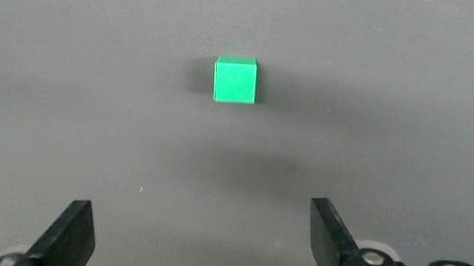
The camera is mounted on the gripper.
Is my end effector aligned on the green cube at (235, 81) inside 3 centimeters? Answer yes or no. no
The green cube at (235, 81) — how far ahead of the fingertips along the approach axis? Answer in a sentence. The forward offset of the green cube at (235, 81) from the gripper's fingertips along the gripper's axis is 6.6 inches.
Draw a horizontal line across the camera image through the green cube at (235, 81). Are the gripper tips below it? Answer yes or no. Yes.
